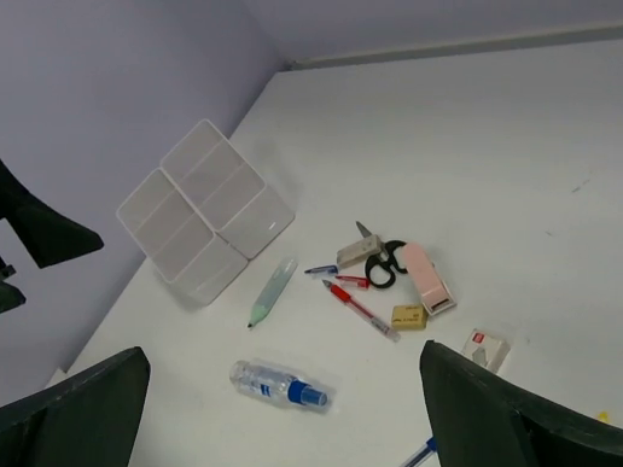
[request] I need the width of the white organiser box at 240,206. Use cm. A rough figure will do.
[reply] 9
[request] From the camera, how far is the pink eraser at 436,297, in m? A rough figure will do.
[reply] 0.44
